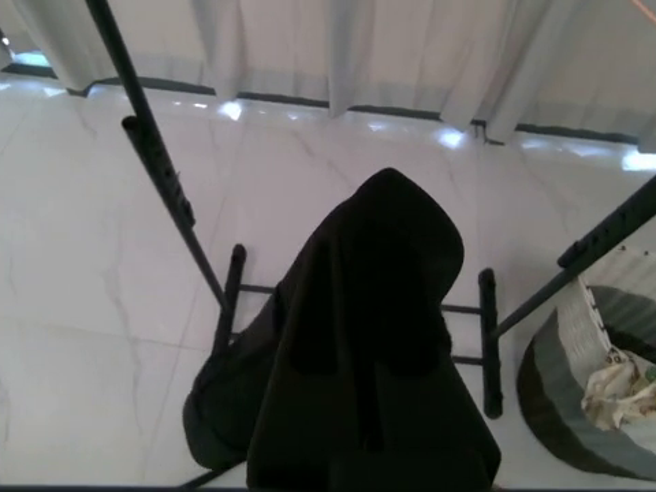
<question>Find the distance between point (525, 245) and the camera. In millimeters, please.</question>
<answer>around 1353 mm</answer>
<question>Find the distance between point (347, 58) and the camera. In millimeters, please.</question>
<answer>around 1383 mm</answer>
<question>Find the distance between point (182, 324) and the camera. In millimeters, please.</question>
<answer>around 1185 mm</answer>
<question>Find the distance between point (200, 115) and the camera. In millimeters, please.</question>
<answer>around 1538 mm</answer>
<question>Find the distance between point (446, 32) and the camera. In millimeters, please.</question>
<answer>around 1302 mm</answer>
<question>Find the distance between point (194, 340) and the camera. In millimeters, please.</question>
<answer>around 1164 mm</answer>
